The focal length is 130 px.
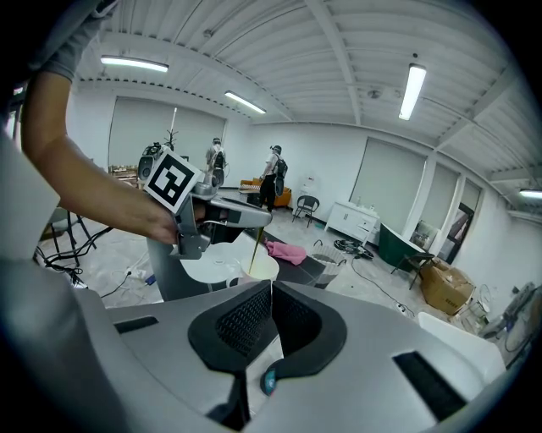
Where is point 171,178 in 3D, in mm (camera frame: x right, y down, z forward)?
(-129, -52, 137)

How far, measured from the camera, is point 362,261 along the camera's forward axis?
1980mm

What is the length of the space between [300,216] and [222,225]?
135.22 inches

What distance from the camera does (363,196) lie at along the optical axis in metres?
2.81

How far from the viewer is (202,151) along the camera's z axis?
371.1 centimetres

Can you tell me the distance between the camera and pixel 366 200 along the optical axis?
2.78 metres

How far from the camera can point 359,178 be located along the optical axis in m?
2.79

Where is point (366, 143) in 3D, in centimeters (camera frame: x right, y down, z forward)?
(234.0, -188.2, 248.0)

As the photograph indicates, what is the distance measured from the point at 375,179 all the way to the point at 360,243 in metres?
1.62

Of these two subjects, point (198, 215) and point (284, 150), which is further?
point (284, 150)

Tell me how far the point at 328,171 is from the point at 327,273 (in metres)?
2.91

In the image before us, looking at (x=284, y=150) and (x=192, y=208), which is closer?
(x=192, y=208)

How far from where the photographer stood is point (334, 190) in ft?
10.40

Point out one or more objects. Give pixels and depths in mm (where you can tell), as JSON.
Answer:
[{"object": "thin golden spoon", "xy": [256, 246]}, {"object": "cup", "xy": [259, 271], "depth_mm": 252}]

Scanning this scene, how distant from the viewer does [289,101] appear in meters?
2.53

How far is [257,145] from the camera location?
14.101 ft

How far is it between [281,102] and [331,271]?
3.84 m
